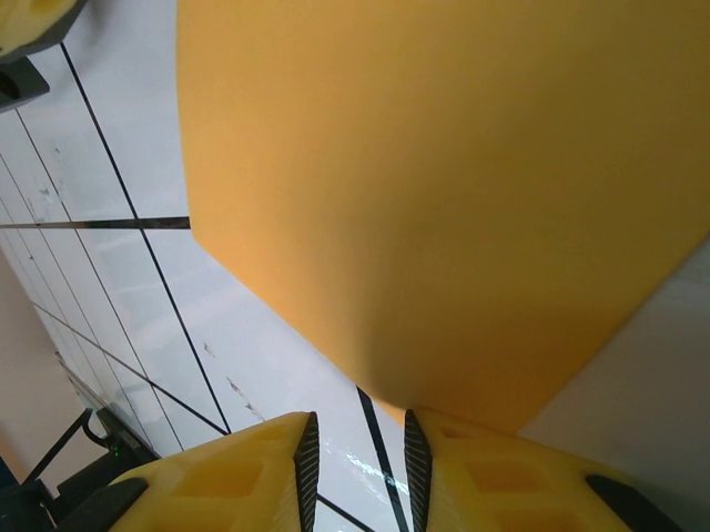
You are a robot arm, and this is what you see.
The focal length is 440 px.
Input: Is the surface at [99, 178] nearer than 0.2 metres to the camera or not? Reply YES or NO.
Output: YES
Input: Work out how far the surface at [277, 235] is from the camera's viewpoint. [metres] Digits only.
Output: 0.099
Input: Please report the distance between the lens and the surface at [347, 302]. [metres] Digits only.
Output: 0.092
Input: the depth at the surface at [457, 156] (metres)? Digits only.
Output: 0.060
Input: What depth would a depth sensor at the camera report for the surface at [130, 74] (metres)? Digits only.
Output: 0.115
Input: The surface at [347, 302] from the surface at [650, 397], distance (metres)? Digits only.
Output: 0.054
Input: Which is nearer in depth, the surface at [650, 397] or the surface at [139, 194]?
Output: surface at [650, 397]
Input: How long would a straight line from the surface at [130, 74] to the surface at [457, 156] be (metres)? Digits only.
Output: 0.099
